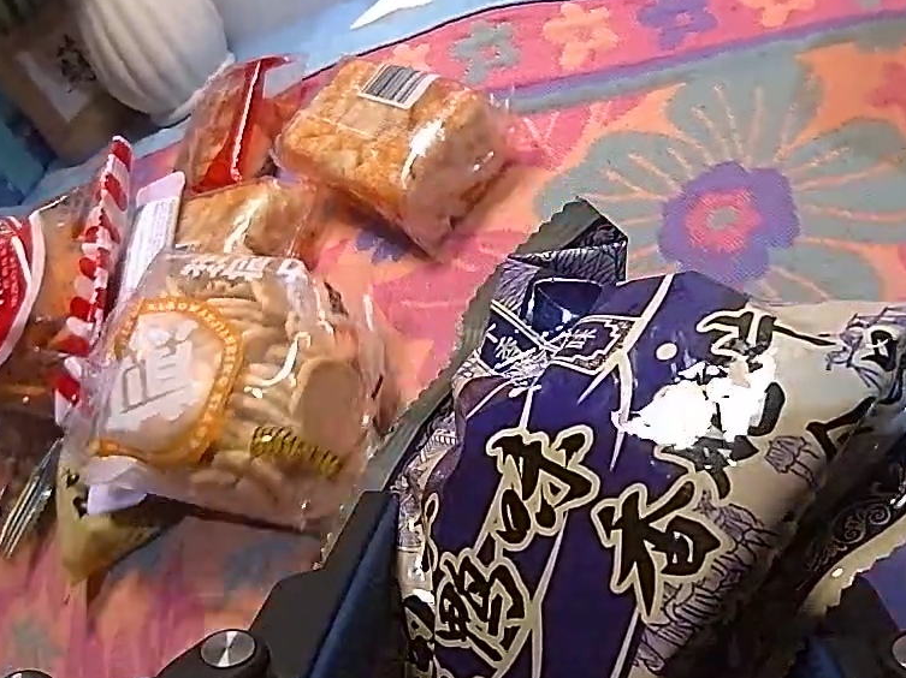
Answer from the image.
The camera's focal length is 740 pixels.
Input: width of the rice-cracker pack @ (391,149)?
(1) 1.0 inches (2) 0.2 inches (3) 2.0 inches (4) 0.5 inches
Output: 3
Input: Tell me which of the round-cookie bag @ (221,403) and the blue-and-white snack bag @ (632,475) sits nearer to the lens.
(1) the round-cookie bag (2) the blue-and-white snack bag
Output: 2
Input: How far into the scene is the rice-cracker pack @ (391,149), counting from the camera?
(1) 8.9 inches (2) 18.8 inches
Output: 1
